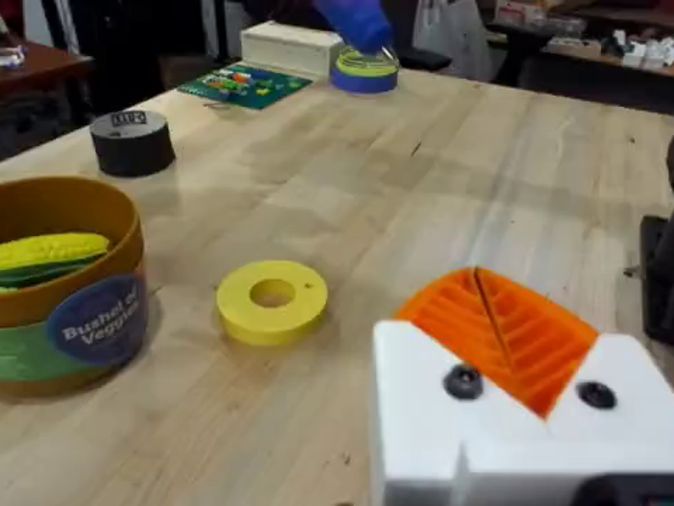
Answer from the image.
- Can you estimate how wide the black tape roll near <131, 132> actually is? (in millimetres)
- 83mm
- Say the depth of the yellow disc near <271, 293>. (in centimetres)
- 42.9cm
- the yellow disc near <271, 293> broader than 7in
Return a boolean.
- false
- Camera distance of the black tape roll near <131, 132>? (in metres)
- 0.579m
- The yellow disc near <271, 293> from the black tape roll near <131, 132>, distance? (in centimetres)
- 29.1cm
